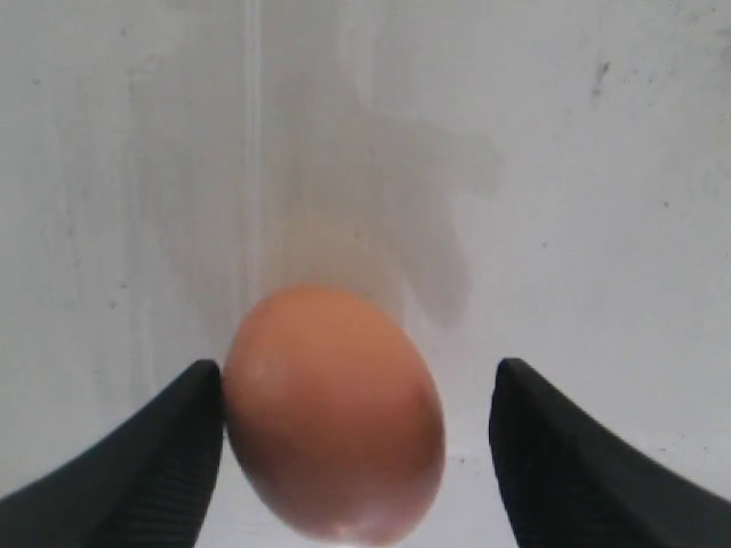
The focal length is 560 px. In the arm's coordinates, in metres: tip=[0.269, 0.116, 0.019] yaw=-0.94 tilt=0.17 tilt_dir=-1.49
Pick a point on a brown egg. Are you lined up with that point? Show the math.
Brown egg: pixel (334, 408)
Going straight down, the gripper lands at: (361, 399)
Error right in the picture ≈ -0.007 m
Error up in the picture ≈ 0.010 m
Picture right, in the arm's axes = (cos(yaw), sin(yaw)) = (cos(-0.94), sin(-0.94)) = (0.590, -0.808)
Picture up, in the arm's axes = (-sin(yaw), cos(yaw)) = (0.808, 0.590)
Move = error right × picture right + error up × picture up = -0.007 × (0.590, -0.808) + 0.010 × (0.808, 0.590) = (0.004, 0.012) m
Goal = tip + move = (0.269, 0.116) + (0.004, 0.012) = (0.273, 0.128) m
Distance to move = √(0.004² + 0.012²) = 0.013 m
Lined up (within 0.02 m)? 0.013 < 0.02, so yes
